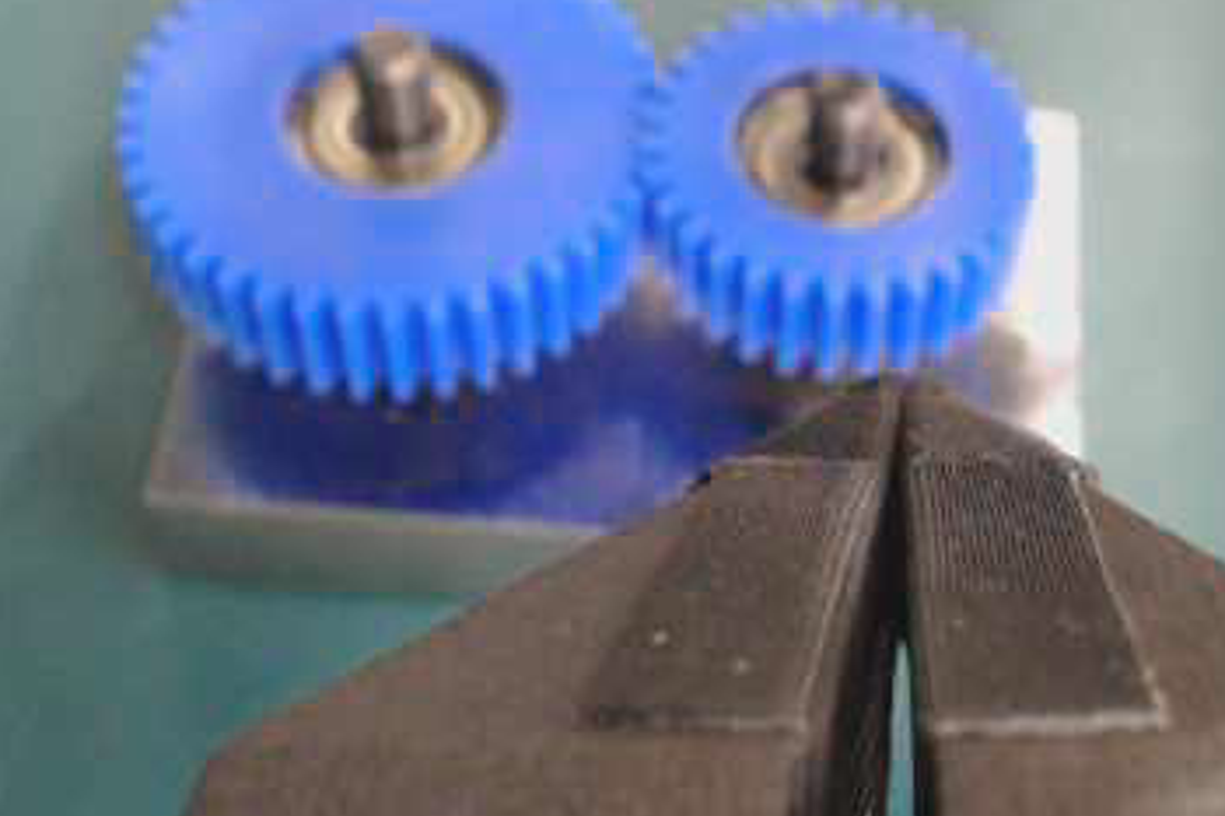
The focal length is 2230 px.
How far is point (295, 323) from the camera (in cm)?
33.0
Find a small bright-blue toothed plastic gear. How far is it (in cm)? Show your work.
Pixel: (365, 295)
Edge pixels: (117, 136), (636, 187)
Apparent size = √((636 − 117)² + (187 − 136)²) = 521 px
Physical size ≈ 8.0 cm
Depth = focal length × physical size / apparent size = 2230 × 8.0 / 521 = 34.2 cm
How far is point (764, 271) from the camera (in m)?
0.335
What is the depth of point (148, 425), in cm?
38.7
